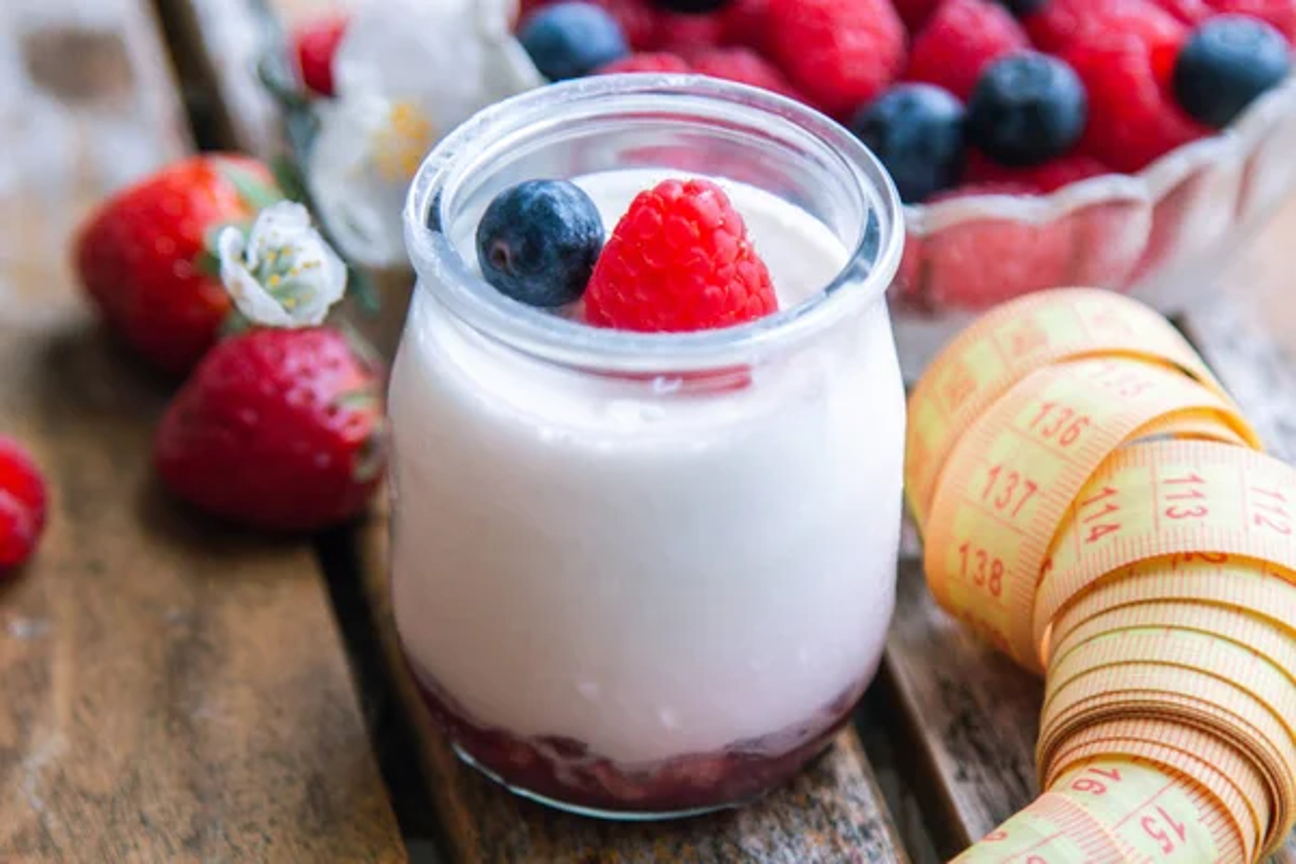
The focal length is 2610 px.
Input: Tell me if the glass jar near (649, 465) would slide into a 3 cm opening without touching the sides.
Output: No
Input: What's the actual width across the raspberry near (679, 264)? [cm] Roughly is fine.
Output: About 2 cm
Input: Give the depth of the raspberry near (679, 264) relative to the camera. [cm] Roughly is fine.
Output: About 33 cm
Input: how long the glass jar rim near (625, 342) is? [cm] Roughly is fine.
Output: About 6 cm
